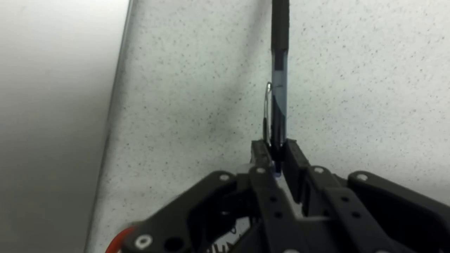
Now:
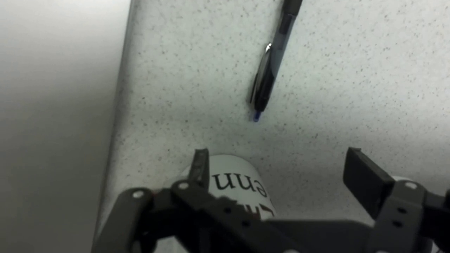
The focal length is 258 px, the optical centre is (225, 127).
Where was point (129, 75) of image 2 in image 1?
[115, 125]
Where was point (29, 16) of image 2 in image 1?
[29, 85]
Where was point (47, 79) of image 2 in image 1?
[43, 134]
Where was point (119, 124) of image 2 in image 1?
[106, 165]
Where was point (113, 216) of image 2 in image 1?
on the gripper
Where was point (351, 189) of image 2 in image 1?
on the gripper
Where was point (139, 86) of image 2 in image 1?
[124, 134]
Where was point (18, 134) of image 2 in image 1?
[16, 178]
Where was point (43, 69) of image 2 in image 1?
[39, 125]
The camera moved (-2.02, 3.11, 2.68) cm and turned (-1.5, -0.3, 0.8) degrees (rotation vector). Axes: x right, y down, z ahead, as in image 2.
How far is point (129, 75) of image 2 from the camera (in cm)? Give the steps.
Same point in image 1: (115, 125)
Lens distortion: small
With the camera's turn undone = (115, 125) rotated by (1.5, 0.3, -0.8) degrees = (116, 120)
Shift in y = 120 - 75 = 45 px
Pixels from centre = 120 - 127 = -7 px
Depth = (focal length * move down - pixels from centre * move ahead) / shift = (258 * 3.11 - (-7) * 2.68) / 45 = (802.38 - (-18.76)) / 45 = 821.14 / 45 = 18.2 cm
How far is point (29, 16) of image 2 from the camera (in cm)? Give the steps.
Same point in image 1: (29, 85)
Lens distortion: small
With the camera's turn undone = (29, 85) rotated by (1.5, 0.3, -0.8) degrees = (30, 81)
Shift in y = 81 - 16 = 65 px
Pixels from centre = 81 - 127 = -46 px
Depth = (focal length * move down - pixels from centre * move ahead) / shift = (258 * 3.11 - (-46) * 2.68) / 65 = (802.38 - (-123.28)) / 65 = 925.66 / 65 = 14.2 cm
